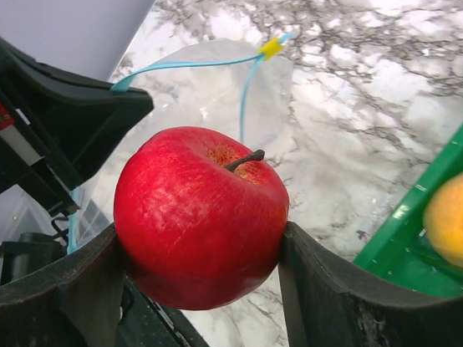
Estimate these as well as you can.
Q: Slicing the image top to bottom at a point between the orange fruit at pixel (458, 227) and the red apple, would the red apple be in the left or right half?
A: left
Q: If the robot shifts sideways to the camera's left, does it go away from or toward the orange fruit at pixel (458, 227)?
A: away from
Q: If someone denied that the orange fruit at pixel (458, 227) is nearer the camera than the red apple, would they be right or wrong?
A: right
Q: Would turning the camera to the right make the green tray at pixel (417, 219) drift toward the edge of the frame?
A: no
